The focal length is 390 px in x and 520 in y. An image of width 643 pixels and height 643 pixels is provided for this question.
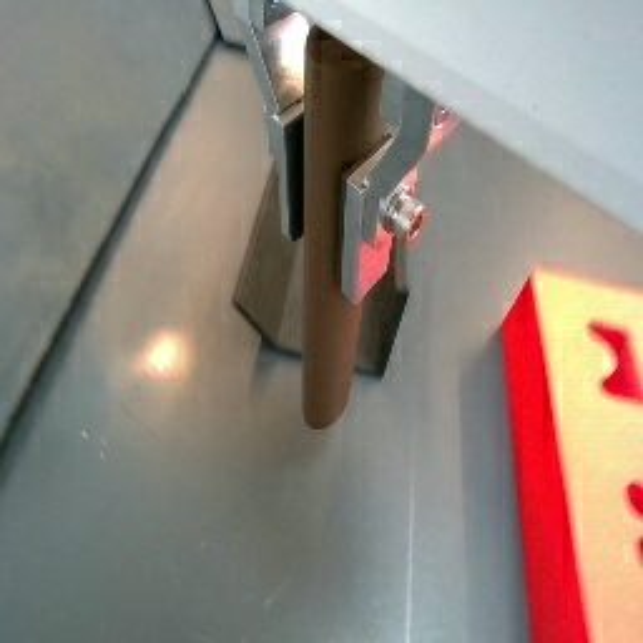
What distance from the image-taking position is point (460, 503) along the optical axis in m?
0.241

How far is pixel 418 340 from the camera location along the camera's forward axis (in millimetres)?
293

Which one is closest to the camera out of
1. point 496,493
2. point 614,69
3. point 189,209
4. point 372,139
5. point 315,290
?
point 614,69

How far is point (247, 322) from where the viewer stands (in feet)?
0.951

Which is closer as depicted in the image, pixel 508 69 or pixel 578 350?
pixel 508 69

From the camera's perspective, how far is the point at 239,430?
0.253 metres

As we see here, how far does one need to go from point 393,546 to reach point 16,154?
0.314 meters

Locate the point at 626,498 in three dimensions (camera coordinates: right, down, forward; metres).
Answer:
(0.159, 0.067, 0.197)

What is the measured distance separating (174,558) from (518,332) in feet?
0.804

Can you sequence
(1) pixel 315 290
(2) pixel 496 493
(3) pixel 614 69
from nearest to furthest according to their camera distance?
(3) pixel 614 69, (1) pixel 315 290, (2) pixel 496 493

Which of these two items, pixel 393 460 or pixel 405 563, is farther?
pixel 393 460

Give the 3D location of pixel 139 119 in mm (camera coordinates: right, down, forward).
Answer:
(-158, -137, 352)

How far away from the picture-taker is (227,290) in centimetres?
30.1

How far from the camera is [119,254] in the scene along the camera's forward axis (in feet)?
1.017

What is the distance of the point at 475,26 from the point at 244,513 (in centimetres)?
21.7

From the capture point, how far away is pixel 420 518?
23.6 cm

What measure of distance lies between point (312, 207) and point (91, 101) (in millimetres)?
275

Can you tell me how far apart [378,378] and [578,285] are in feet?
0.465

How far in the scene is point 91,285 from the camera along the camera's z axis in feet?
0.969

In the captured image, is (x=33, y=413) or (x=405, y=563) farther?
(x=33, y=413)

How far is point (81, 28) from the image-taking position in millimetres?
325

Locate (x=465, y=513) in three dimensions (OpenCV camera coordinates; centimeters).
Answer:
(9.3, 8.8, 23.9)

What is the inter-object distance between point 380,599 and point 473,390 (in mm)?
125
